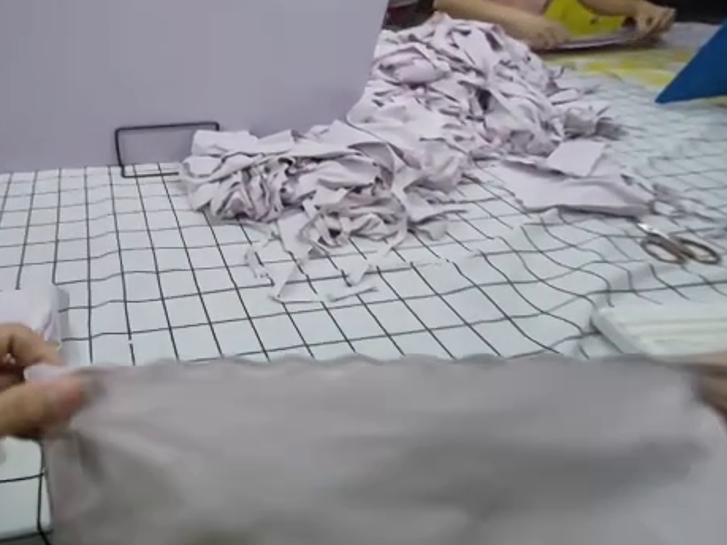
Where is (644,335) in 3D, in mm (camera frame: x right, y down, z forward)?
(213, 64, 540)

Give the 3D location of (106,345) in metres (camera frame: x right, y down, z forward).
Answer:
(-0.222, 0.092, 0.411)

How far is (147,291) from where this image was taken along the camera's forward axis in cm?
47.5

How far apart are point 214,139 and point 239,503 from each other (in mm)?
593

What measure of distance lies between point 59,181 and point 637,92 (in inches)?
42.96

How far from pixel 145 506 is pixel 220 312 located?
0.284 meters

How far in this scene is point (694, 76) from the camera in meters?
1.025

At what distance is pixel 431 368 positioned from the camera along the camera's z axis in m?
0.237

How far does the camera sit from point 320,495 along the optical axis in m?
0.226

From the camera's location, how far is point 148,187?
0.633 metres

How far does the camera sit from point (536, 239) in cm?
66.5

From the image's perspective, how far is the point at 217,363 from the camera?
20.9 centimetres

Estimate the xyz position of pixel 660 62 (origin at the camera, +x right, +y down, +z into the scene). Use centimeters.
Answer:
(59.0, -60.2, 130.5)

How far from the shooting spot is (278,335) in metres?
0.470

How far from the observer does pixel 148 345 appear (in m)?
0.423
